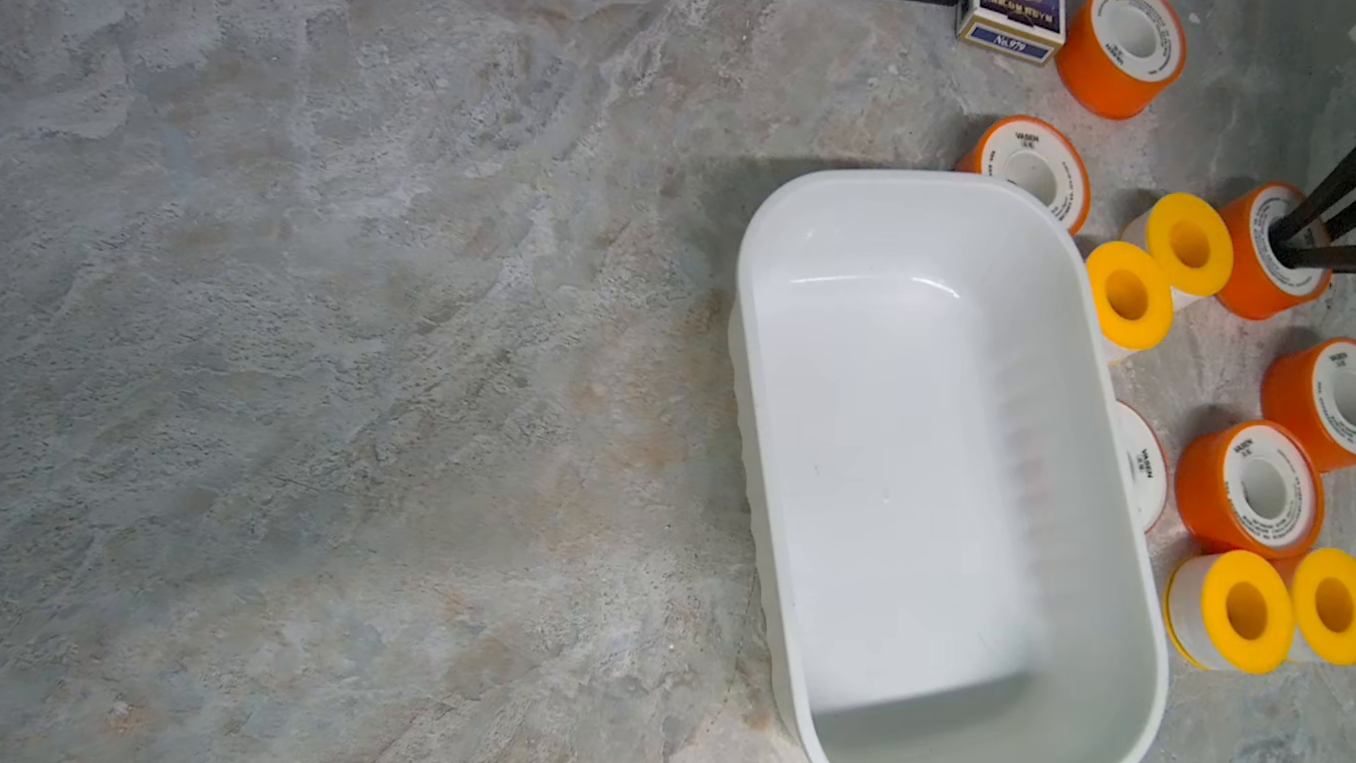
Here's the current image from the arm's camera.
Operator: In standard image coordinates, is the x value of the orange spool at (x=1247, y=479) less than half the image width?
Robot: no
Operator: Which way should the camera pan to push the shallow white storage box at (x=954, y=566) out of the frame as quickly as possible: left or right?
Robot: left
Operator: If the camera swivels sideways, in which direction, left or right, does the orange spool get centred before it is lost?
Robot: right
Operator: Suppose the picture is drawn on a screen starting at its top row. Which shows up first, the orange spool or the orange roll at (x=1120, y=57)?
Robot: the orange roll
